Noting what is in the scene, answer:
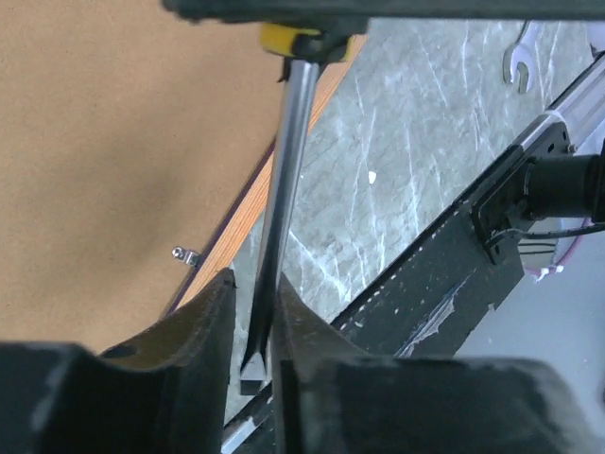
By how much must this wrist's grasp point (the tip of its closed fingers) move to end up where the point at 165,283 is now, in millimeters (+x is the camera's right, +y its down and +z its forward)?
(-60, 14, 80)

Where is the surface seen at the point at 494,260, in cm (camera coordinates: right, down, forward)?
(19.3, 3.4, 42.7)

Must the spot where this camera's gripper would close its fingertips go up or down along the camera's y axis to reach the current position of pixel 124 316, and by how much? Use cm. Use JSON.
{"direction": "down", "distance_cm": 3.0}

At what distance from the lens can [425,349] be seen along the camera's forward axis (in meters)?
0.373

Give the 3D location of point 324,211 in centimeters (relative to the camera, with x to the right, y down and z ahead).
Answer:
(1.6, -1.2, 30.7)

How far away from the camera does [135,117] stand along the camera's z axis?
21.5 cm

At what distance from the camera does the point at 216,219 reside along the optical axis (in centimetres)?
24.5

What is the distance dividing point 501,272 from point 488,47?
22.9 centimetres

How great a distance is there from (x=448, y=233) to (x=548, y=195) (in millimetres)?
119

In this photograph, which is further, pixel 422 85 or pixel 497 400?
pixel 422 85

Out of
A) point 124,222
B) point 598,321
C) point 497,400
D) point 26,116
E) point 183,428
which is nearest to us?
point 497,400

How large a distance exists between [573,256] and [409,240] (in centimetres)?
30.9

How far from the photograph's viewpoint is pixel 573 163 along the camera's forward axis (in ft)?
1.357

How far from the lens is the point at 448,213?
0.399 meters

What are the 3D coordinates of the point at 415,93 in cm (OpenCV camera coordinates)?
(9.7, -11.5, 36.1)

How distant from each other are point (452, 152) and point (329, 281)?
0.596 feet

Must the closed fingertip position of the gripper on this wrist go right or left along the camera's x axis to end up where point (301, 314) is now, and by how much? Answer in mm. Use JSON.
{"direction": "right", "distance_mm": 18}

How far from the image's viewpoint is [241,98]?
0.252 metres

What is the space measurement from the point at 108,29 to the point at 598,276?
662 mm

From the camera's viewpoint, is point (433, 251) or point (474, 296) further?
point (474, 296)

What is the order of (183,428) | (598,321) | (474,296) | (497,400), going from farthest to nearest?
(598,321) → (474,296) → (183,428) → (497,400)

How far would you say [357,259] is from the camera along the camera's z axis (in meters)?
0.328

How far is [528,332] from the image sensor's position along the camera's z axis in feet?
1.584

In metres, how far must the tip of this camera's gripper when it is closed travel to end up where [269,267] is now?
0.039

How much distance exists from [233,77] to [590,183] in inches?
13.51

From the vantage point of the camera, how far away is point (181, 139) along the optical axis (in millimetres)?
230

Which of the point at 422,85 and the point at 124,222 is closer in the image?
the point at 124,222
